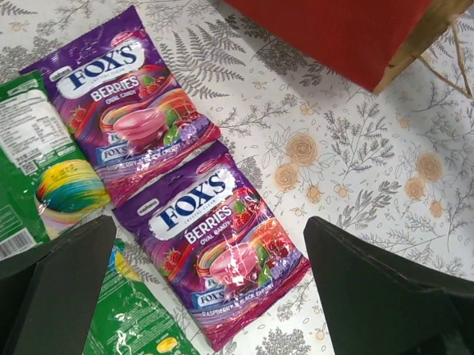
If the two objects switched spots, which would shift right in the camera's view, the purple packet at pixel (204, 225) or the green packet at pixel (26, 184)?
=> The green packet
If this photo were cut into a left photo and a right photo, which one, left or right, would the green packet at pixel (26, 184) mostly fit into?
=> Left
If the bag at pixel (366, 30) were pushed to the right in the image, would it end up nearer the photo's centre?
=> No
